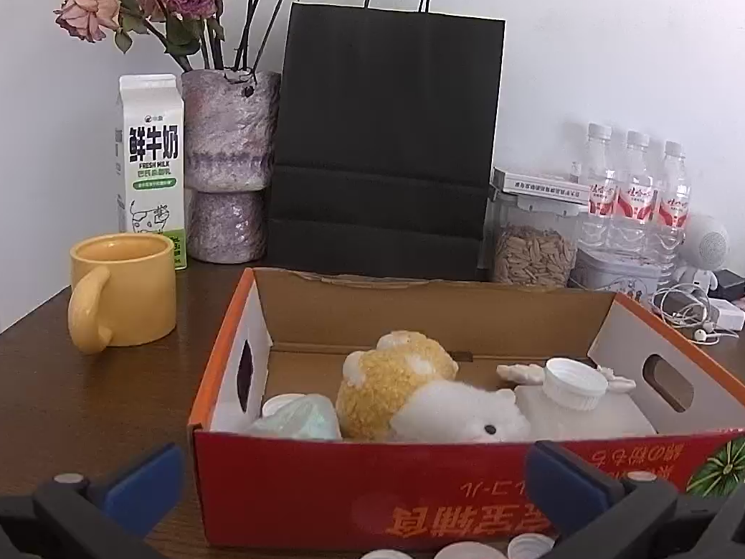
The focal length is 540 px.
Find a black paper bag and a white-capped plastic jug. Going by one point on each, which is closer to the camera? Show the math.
Black paper bag: pixel (388, 151), depth ≈ 59.7 cm
White-capped plastic jug: pixel (574, 402), depth ≈ 29.5 cm
Compare the depths: 29.5 < 59.7
Answer: white-capped plastic jug
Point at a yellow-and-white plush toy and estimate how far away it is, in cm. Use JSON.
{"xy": [416, 391], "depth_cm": 29.9}
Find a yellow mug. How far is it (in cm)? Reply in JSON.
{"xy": [122, 301], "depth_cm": 40.9}
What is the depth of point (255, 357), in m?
0.369
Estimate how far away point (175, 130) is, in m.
0.560
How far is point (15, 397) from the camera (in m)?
0.333
